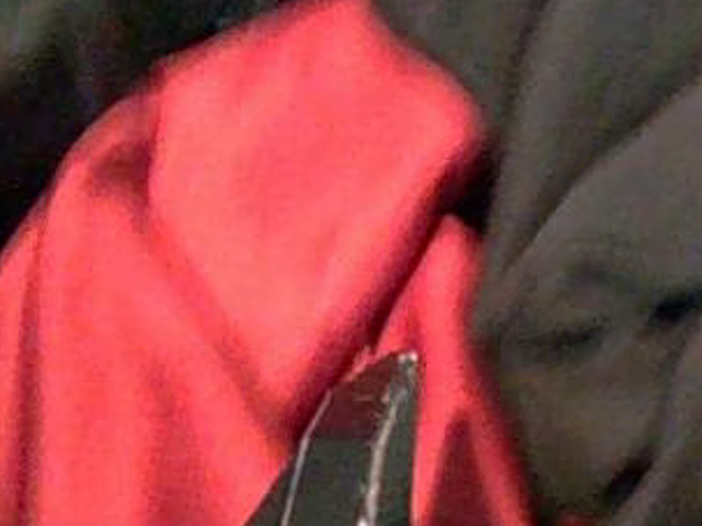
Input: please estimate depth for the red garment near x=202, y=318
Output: 14.1 centimetres.
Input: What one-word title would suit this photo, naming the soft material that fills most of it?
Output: Fabric
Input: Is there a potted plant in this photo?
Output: No, there isn't
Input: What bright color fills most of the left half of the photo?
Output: Red
